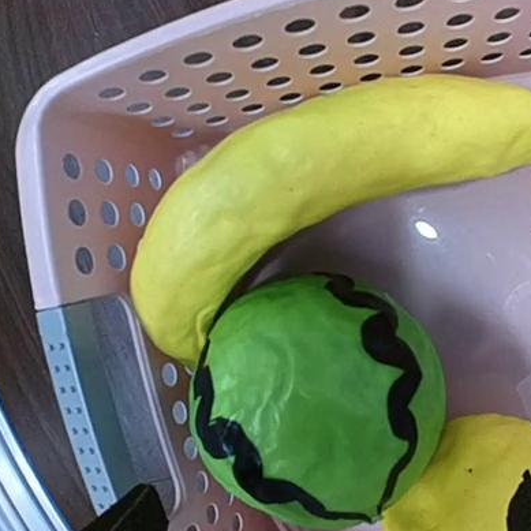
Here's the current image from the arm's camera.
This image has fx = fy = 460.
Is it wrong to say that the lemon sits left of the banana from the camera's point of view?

yes

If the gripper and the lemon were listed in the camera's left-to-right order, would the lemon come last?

yes

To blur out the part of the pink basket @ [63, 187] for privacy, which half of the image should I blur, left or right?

left

